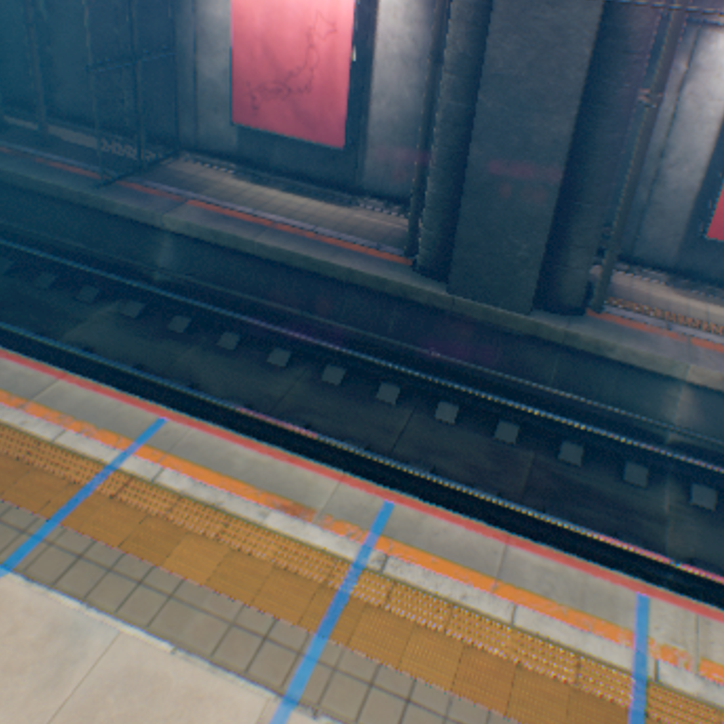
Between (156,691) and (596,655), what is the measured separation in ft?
12.9

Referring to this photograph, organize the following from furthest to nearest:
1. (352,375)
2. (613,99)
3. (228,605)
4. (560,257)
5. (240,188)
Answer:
(240,188) > (352,375) > (560,257) > (613,99) > (228,605)

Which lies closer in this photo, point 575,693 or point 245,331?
point 575,693

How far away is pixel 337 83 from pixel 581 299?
6.26 metres

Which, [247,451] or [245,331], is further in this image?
[245,331]

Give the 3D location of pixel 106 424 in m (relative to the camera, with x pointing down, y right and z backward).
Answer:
(0.65, -3.06, -8.80)

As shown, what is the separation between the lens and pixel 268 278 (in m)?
13.1

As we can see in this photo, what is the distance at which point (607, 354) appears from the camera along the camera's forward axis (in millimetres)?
11137

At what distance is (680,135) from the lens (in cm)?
1115

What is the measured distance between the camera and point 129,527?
764 centimetres

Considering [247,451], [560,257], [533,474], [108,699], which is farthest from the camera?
[560,257]

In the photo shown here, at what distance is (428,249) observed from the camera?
39.2 feet

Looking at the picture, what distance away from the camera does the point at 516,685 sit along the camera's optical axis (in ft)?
21.5

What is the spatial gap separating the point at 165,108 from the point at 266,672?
42.1ft

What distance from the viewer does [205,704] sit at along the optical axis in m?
6.31

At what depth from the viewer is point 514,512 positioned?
9367mm

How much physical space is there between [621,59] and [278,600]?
8.17 m

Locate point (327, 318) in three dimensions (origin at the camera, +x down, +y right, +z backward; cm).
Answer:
(-88, -60, -1261)

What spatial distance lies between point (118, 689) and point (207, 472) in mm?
2400

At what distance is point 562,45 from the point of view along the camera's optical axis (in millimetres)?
8730

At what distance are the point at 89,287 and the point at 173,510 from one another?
22.2 feet

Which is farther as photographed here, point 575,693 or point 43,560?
point 43,560

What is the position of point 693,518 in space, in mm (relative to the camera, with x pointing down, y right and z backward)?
(2173, 4763, -9767)
